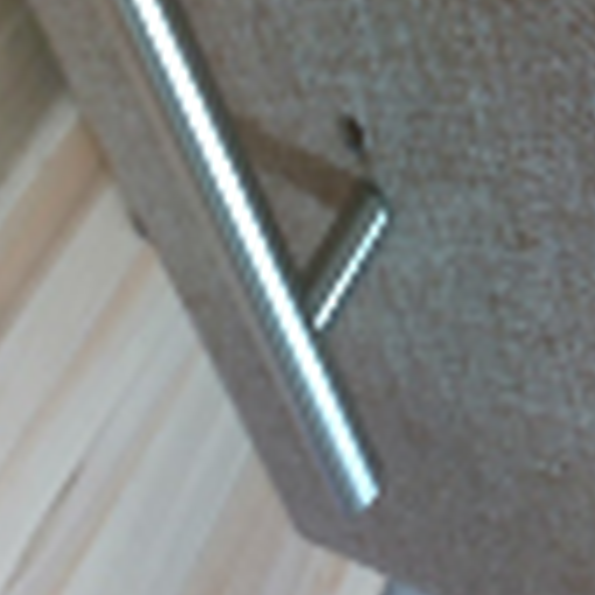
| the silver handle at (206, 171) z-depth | 0.152m |
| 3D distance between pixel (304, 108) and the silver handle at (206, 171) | 0.037m |
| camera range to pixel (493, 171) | 0.155m |
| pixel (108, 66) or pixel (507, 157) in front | Pixel (507, 157) |
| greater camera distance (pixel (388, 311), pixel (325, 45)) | Pixel (388, 311) |
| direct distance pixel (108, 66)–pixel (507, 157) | 0.122m |
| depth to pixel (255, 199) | 0.158m |
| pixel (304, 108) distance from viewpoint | 0.182m |
